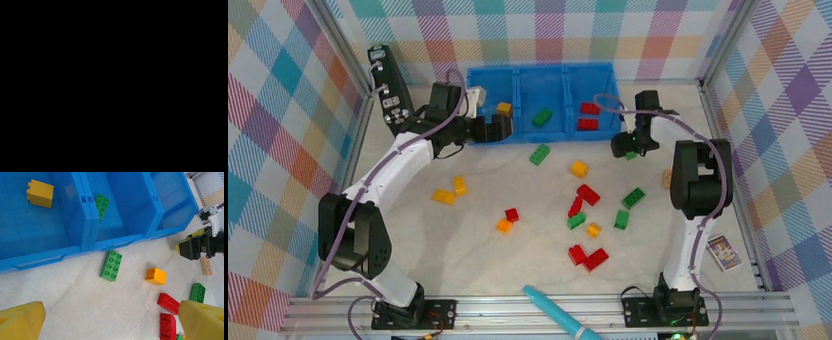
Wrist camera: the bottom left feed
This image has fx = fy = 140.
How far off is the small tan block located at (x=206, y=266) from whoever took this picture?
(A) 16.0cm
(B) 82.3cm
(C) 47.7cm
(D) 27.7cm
C

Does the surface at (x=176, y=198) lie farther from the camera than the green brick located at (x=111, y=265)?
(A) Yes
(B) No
A

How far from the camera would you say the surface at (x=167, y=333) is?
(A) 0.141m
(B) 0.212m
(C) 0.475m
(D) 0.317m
D

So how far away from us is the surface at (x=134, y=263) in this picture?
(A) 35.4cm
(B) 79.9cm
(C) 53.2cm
A

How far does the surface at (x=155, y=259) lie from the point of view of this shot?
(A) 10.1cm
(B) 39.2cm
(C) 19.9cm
B

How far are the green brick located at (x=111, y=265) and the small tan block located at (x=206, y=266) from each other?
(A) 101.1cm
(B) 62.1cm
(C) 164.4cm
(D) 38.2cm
D

